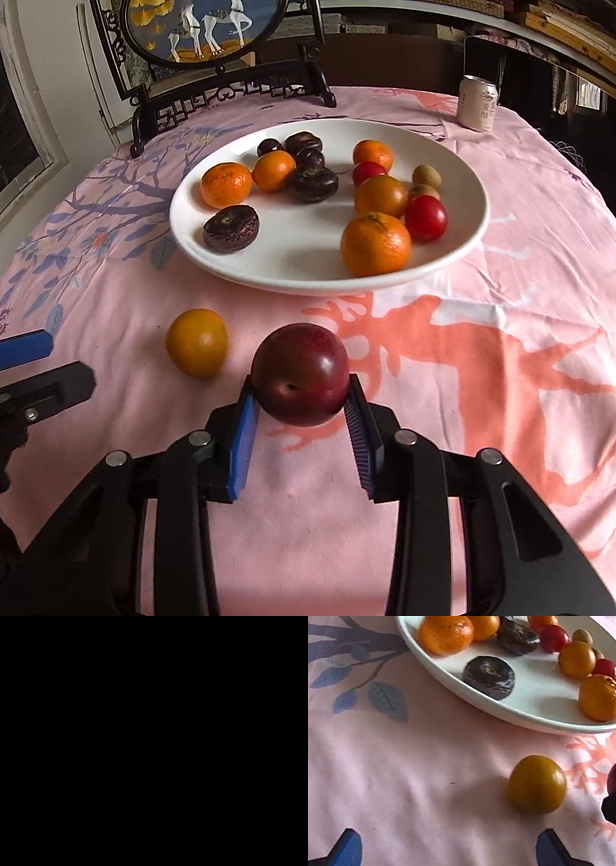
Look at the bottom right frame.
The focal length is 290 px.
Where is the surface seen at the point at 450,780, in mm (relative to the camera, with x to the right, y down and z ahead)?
(-7, 25, 183)

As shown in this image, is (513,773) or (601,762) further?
(601,762)

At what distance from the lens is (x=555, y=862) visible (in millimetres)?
96

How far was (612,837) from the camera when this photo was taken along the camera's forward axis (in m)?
0.183

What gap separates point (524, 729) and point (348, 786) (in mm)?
136

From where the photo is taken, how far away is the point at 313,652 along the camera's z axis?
22.6 cm

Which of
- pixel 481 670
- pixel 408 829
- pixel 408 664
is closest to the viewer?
pixel 408 829

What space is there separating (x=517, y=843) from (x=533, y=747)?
7.7 centimetres

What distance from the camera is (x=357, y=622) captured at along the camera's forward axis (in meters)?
0.262

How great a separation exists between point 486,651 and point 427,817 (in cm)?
16.8

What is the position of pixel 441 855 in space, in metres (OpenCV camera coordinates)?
(-0.011, 0.063, 0.152)

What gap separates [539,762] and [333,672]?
0.171m

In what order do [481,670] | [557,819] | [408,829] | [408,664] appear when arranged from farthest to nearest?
[408,664] → [481,670] → [557,819] → [408,829]

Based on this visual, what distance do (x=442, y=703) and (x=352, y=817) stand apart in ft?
0.358

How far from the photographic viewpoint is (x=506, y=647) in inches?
10.41

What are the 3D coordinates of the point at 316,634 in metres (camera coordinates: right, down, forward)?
(-0.138, -0.105, 0.242)

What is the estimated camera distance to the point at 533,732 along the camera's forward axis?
0.223 meters

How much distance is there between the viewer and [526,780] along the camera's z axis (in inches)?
6.62

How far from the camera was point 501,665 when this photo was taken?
218 millimetres

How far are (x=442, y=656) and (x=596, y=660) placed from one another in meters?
0.155

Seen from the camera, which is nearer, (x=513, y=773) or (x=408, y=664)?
(x=513, y=773)

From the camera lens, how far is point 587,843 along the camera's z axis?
0.177m

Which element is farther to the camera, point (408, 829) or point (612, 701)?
point (612, 701)
